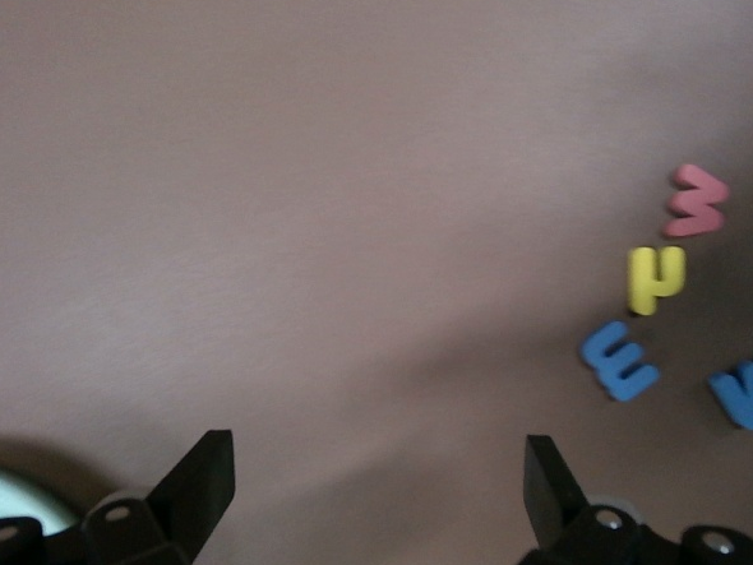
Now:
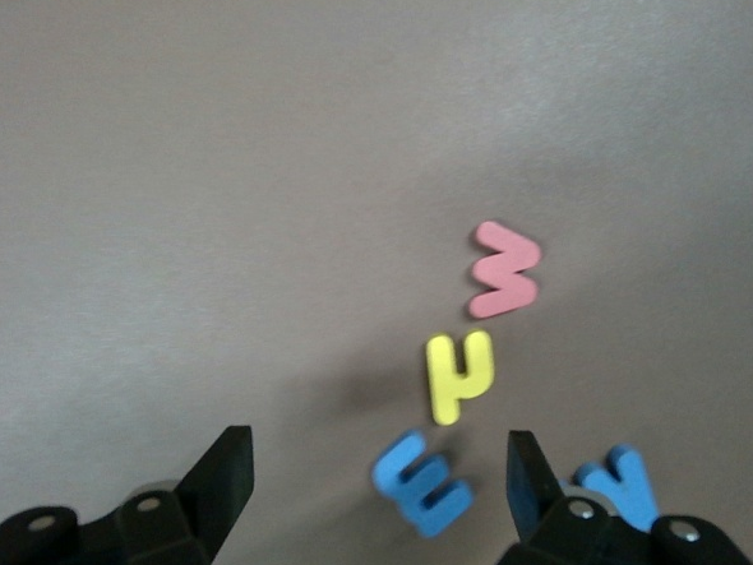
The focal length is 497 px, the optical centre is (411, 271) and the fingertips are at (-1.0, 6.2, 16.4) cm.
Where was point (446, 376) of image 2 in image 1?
[644, 280]
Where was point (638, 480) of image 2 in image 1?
out of view
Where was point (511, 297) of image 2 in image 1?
[701, 223]
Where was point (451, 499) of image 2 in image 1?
[643, 372]
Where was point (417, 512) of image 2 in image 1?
[615, 379]
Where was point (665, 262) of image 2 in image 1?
out of view
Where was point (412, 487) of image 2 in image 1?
[613, 360]
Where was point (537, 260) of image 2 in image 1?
[726, 196]
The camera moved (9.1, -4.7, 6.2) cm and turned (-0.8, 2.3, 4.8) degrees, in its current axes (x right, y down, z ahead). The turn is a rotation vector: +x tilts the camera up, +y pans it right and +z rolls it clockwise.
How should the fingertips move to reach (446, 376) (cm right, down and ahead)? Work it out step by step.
Same point in image 1: (644, 280)
Lens distortion: small
Corrected for the turn = (644, 280) rotated by (0.8, -2.3, -4.8) degrees = (620, 255)
Parallax in x = 620 - 446 = 174 px
Pixels from centre = 620 - 411 = 209 px
Depth = (focal length * move right - pixels from centre * move ahead) / parallax = (497 * 9.1 - 209 * 6.2) / 174 = (4522.7 - 1295.8) / 174 = 3226.9 / 174 = 18.5 cm
Right of the camera = (x - centre x) * depth / focal length = (446 - 411) * 18.5 / 497 = 1.3 cm
Down from the camera = (y - centre y) * depth / focal length = (376 - 271) * 18.5 / 497 = 3.9 cm
From the fingertips = (right, down, depth) - fingertips = (1.3, 3.9, 18.5) - (-1.0, 6.2, 16.4) = (2.3, -2.3, 2.1) cm
Between the fingers? no
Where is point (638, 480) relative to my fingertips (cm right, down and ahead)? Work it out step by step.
Same point in image 1: out of view, so can't triangulate
Depth ≈ 18.9 cm
Right of the camera ≈ 8.8 cm
Down from the camera ≈ 8.0 cm
From the fingertips = (right, down, depth) - fingertips = (8.8, 8.0, 18.9) - (-1.0, 6.2, 16.4) = (9.8, 1.8, 2.5) cm
Between the fingers? no
